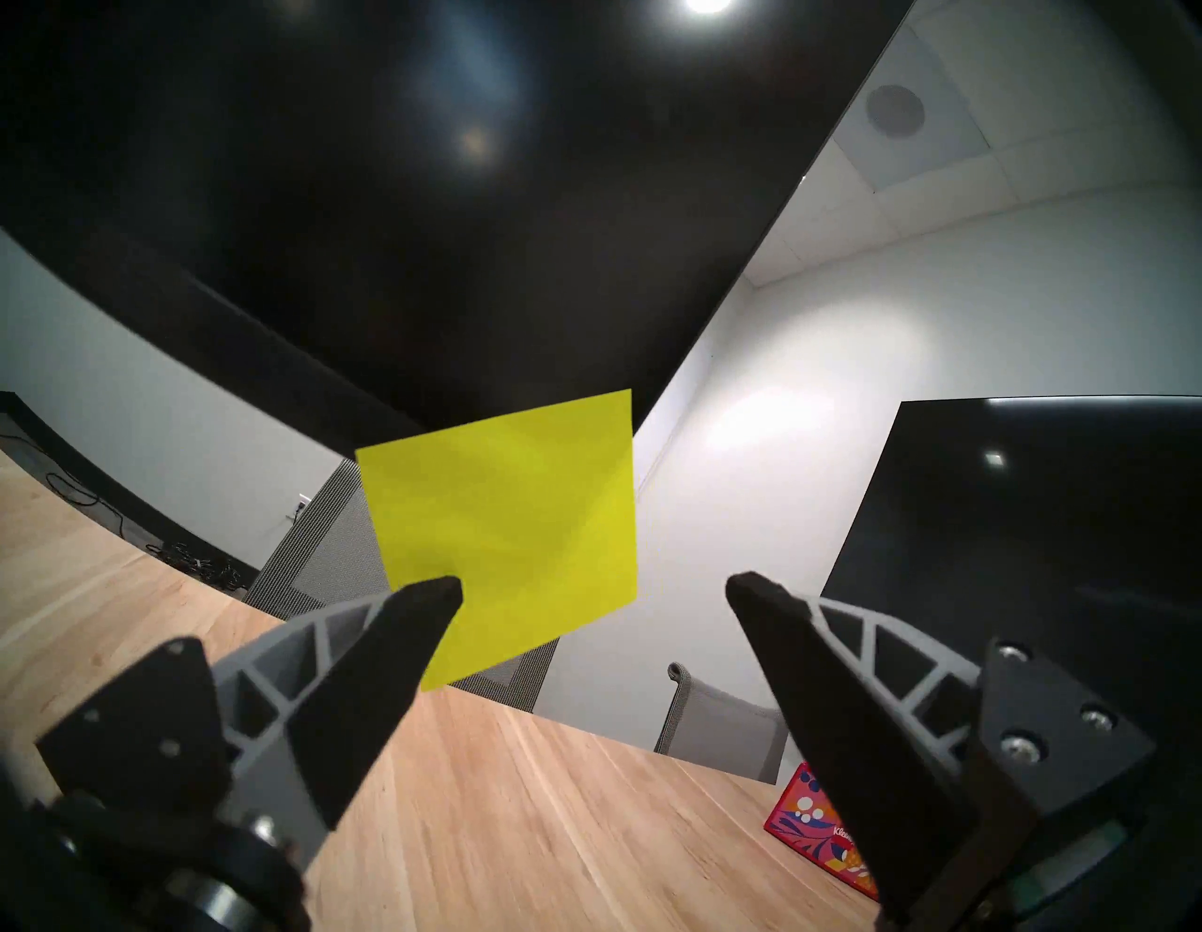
How far do you reckon the yellow-green sticky note at [515, 506] is from the curved black monitor at [423, 215]?
[A] 0.072 m
[B] 0.045 m
Answer: A
How broad is the yellow-green sticky note?
[A] 0.074 m
[B] 0.045 m
Answer: A
i need the depth for the curved black monitor at [423, 215]
[A] 0.087 m
[B] 0.042 m
[C] 0.010 m
[D] 0.020 m
Answer: A
Quick one: depth of the yellow-green sticky note?
[A] 0.339 m
[B] 0.203 m
[C] 0.566 m
[D] 0.122 m
Answer: D
